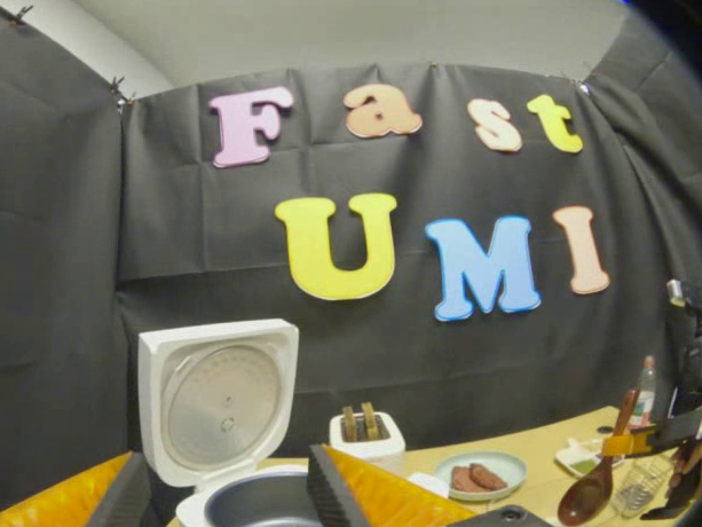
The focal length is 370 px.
camera to pixel <188, 303> distance pls
(in cm) No need to be exact. Leave out the unit. -> 102
camera to pixel <166, 250> distance pls
(in cm) No need to be exact. Leave out the unit. -> 106
camera to pixel <425, 166> distance pls
(in cm) No need to be exact. Leave out the unit. -> 116
camera to pixel <278, 39> distance pls
(in cm) No need to be exact. Leave out the unit. -> 240
camera to pixel <337, 92> distance pls
(in cm) No need to be exact. Leave out the unit. -> 123
camera to pixel <243, 24> distance pls
(in cm) No need to be exact. Leave out the unit. -> 220
